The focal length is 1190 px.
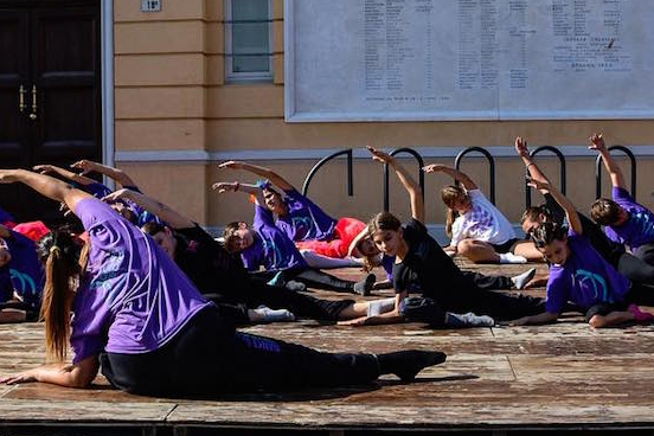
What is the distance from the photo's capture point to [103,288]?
20.0 ft

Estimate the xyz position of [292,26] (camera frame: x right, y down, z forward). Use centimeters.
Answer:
(-44, -239, 1488)

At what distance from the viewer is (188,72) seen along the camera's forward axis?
583 inches

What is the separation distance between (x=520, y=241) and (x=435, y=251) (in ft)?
13.9

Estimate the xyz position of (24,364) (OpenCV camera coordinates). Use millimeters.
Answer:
(-1892, 915, 7378)

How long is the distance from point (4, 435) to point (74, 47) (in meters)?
10.3

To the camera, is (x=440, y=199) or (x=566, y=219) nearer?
(x=566, y=219)

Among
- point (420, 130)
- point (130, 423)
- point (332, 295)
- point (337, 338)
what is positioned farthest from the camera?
point (420, 130)

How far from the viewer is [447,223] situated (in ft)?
47.2

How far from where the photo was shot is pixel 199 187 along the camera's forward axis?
1477 cm

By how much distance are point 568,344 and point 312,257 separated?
4.28 meters

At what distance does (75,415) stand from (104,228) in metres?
0.98

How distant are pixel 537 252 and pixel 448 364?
513 cm

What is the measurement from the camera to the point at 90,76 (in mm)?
15339

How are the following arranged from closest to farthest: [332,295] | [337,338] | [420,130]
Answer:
[337,338] → [332,295] → [420,130]

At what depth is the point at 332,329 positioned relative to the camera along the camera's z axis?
8.60m

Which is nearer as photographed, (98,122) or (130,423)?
(130,423)

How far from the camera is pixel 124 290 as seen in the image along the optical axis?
19.9 ft

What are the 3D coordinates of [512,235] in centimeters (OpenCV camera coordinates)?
(198, 18, 1300)

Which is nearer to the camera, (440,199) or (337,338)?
(337,338)

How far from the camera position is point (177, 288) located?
239 inches

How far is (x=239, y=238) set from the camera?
375 inches

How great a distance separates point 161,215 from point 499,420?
10.1 feet
